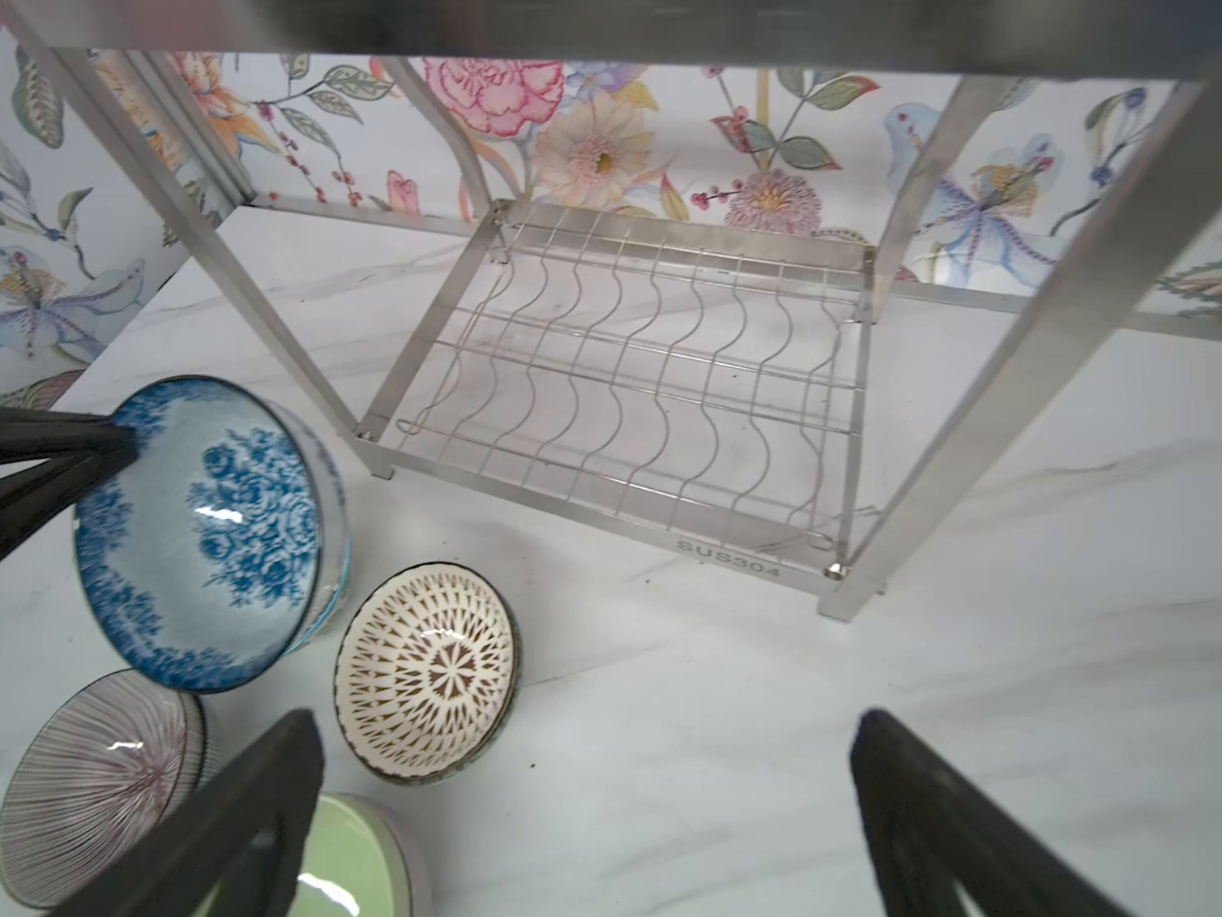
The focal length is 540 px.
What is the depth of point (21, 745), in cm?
40.9
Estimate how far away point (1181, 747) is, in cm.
31.4
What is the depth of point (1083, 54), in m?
0.11
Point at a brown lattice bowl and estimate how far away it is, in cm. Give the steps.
Location: (426, 671)
Edges: (336, 664), (517, 682)
Size in the image = √((517 - 336)² + (682 - 664)²) = 182 px
Physical size ≈ 11.5 cm
Distance from the camera = focal length · physical size / size in the image = 540 · 11.5 / 182 = 34.1 cm
